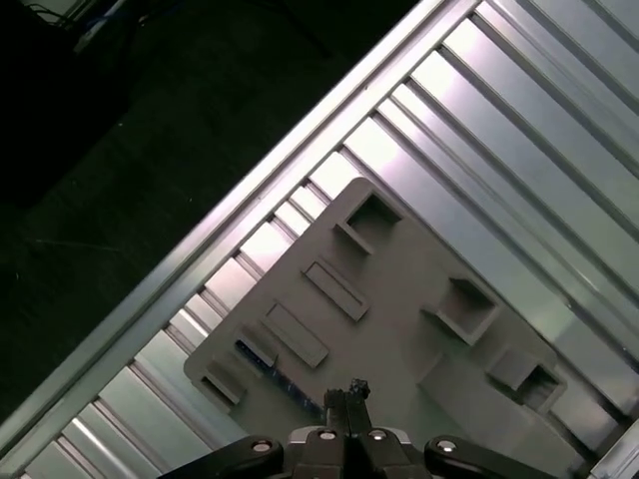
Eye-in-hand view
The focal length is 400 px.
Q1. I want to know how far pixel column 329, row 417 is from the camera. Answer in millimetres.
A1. 137

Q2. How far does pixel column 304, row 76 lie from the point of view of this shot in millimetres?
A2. 1106

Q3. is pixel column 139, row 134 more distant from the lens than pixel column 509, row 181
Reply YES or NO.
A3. YES

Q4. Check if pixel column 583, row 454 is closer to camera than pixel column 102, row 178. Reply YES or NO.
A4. YES

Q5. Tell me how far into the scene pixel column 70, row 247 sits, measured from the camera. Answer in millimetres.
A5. 1084

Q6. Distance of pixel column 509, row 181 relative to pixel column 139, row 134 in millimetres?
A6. 1063

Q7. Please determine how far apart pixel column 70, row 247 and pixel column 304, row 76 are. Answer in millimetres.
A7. 807

